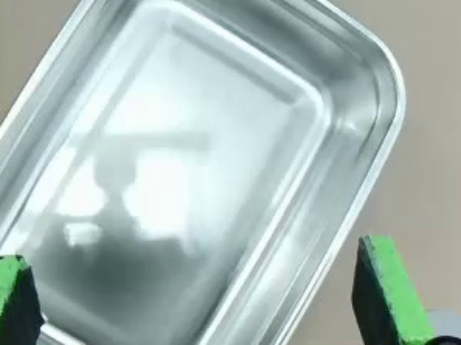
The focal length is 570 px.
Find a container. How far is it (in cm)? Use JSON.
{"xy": [179, 170], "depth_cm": 24.6}
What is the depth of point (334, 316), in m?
0.252
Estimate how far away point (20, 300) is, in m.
0.123
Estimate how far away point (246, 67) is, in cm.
25.4
